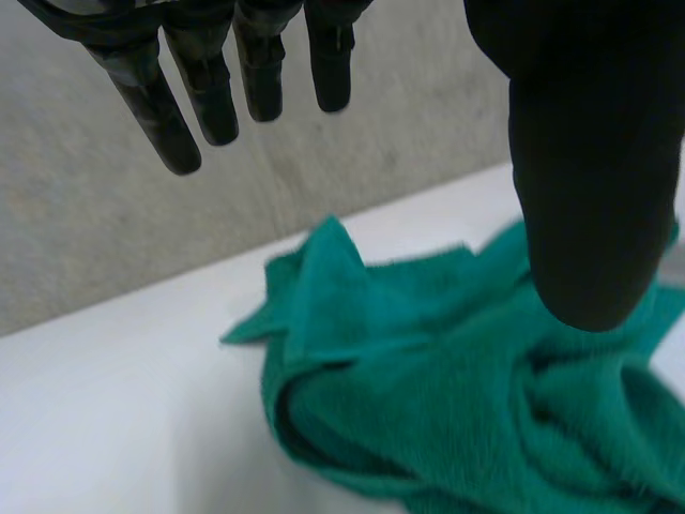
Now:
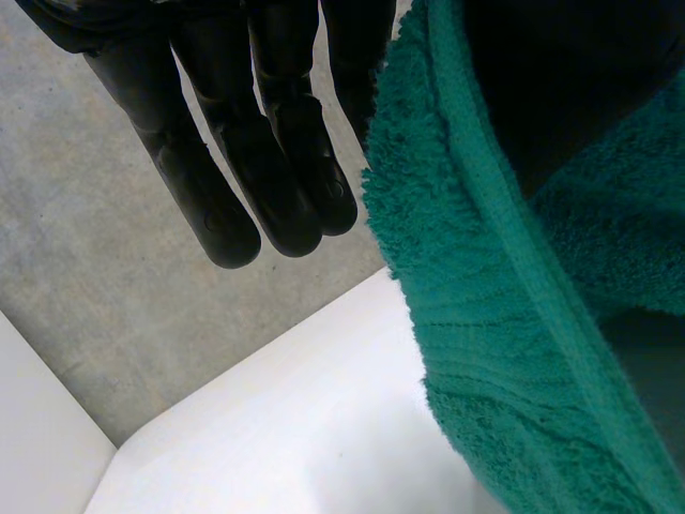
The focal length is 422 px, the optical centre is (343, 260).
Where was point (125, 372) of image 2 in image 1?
out of view
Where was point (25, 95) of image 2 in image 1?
out of view
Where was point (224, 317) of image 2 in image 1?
[43, 263]
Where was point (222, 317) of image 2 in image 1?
[40, 263]
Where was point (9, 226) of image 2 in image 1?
out of view
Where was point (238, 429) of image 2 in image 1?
[4, 413]
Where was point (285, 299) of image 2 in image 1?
[129, 259]
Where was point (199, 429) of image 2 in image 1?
out of view
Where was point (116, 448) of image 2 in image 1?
out of view
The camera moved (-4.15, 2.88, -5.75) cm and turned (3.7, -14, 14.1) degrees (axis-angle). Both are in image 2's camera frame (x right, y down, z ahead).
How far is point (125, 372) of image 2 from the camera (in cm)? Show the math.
Same point in image 1: out of view, so can't triangulate
Estimated depth ≈ 65.1 cm
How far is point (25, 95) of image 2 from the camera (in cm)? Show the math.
Same point in image 1: out of view, so can't triangulate
Estimated depth ≈ 57.8 cm
